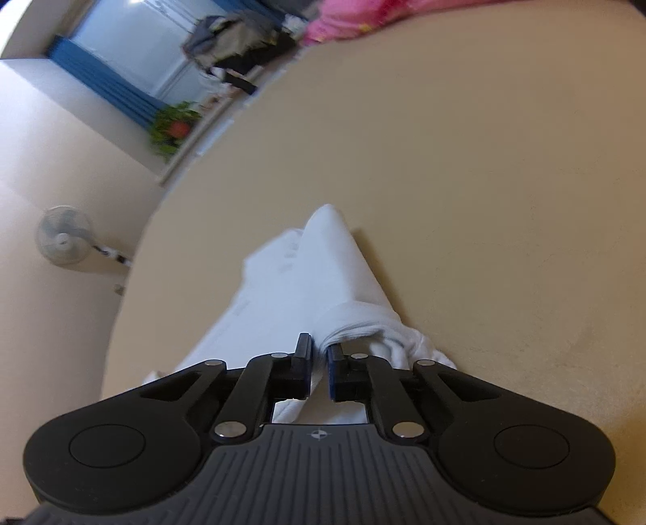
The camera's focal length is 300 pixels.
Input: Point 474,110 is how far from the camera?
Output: 26.4 cm
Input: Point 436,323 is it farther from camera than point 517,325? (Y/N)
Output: Y
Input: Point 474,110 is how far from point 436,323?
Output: 23.5 cm
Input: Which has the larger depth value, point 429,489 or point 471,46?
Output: point 471,46
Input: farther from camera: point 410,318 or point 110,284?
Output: point 110,284
